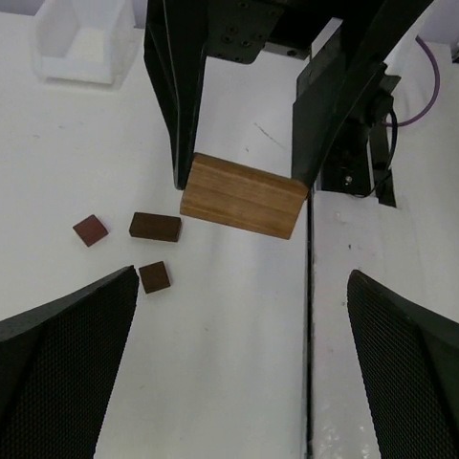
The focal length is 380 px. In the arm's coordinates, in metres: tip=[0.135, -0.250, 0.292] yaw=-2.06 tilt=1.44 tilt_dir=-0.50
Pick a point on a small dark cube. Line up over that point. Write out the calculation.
Small dark cube: at (91, 229)
Going straight down, the gripper lands at: (235, 391)
Error right in the image ~ -0.185 m
Error up in the image ~ 0.178 m
Image right, in the arm's axes = (cos(yaw), sin(yaw)) = (cos(-2.06), sin(-2.06)) = (-0.470, -0.883)
Image up, in the arm's axes = (-sin(yaw), cos(yaw)) = (0.883, -0.470)
Move = error right * image right + error up * image up = -0.185 * (-0.470, -0.883) + 0.178 * (0.883, -0.470) = (0.244, 0.080) m
New position = tip + move = (0.135, -0.250) + (0.244, 0.080) = (0.379, -0.170) m
Distance to move = sqrt(0.244**2 + 0.080**2) = 0.257 m
Lined up before moving (within 0.02 m)? 0.257 >= 0.02, so no
